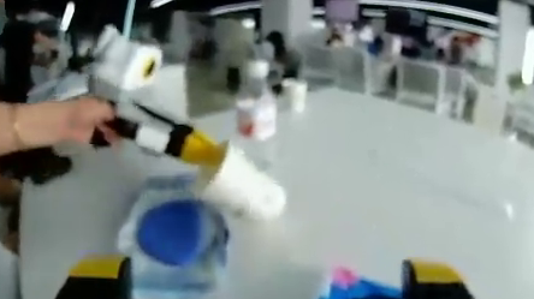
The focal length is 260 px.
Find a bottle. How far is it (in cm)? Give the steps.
Position in the image: (255, 107)
Endpoints: (237, 115), (276, 115)
Size in pixels = 276 - 237 = 39 px
Physical size ≈ 5.8 cm
Depth = focal length × physical size / size in pixels = 260 × 5.8 / 39 = 38.7 cm
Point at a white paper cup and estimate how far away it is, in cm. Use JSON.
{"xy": [295, 89], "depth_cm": 71.3}
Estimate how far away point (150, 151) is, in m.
0.259
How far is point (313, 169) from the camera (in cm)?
43.1
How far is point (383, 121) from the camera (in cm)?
67.3
